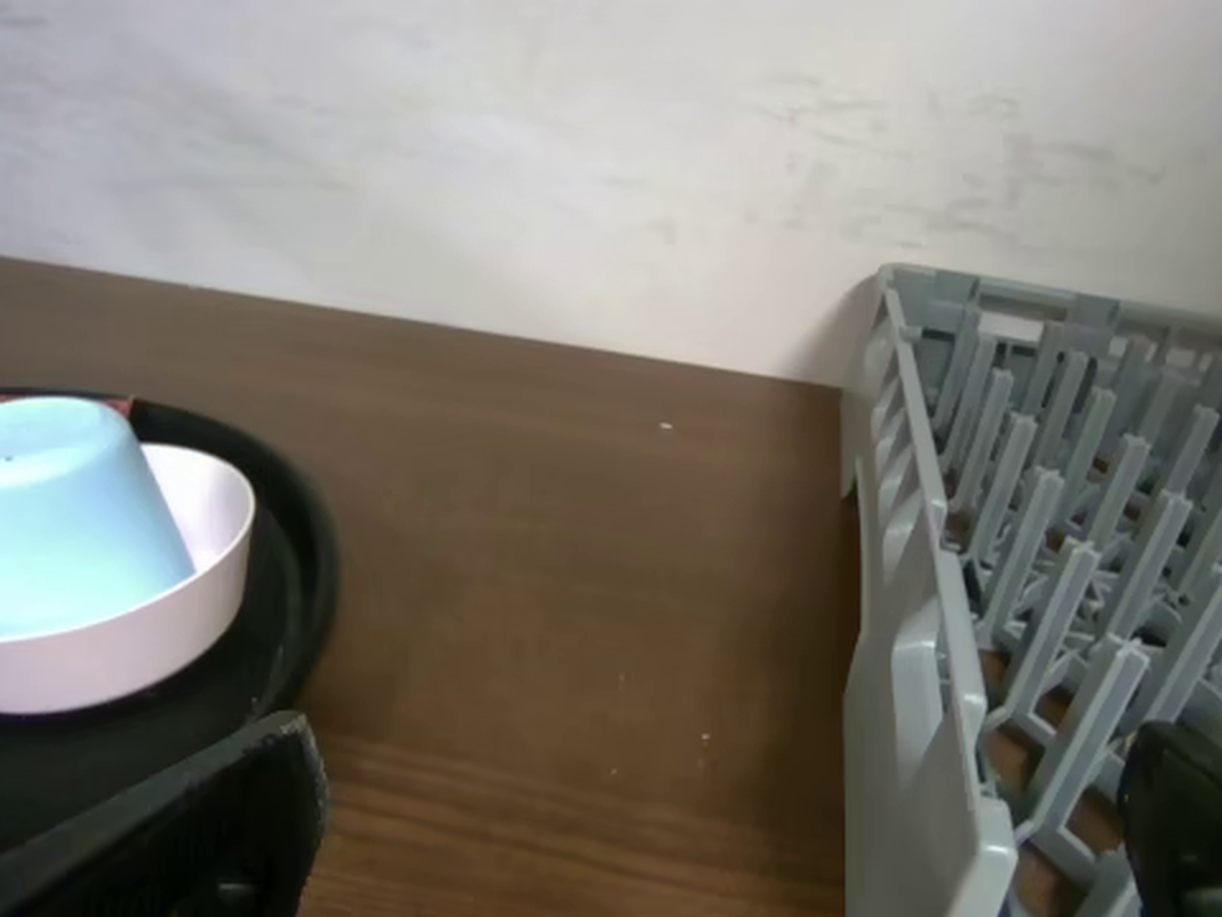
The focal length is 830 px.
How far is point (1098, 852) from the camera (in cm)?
28.7
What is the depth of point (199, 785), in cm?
7.4
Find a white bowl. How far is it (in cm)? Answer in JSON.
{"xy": [64, 671], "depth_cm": 26.2}
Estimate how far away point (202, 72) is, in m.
0.558
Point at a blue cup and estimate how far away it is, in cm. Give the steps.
Pixel: (59, 548)
Edges: (21, 400), (80, 625)
Span in pixels = √((80 − 21)² + (625 − 400)²) = 233 px
True span ≈ 7.7 cm
Depth = focal length × true span ÷ span in pixels = 830 × 7.7 ÷ 233 = 27.4 cm
